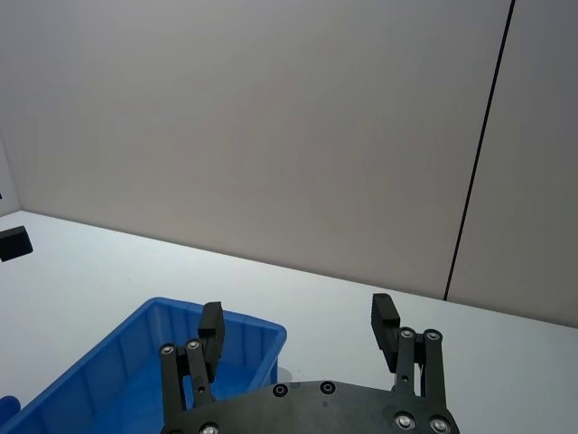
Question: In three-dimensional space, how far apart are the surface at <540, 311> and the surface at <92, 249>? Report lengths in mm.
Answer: 779 mm.

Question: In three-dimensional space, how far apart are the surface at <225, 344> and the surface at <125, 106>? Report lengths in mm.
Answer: 484 mm.

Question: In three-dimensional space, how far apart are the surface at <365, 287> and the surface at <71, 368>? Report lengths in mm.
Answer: 425 mm.

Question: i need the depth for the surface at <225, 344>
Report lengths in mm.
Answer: 421 mm.

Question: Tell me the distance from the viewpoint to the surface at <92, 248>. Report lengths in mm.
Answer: 693 mm.

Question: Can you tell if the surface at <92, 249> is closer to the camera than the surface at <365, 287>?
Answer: No.

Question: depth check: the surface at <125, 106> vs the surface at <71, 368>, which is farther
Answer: The surface at <125, 106>.

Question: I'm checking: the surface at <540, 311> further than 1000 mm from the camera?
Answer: No.

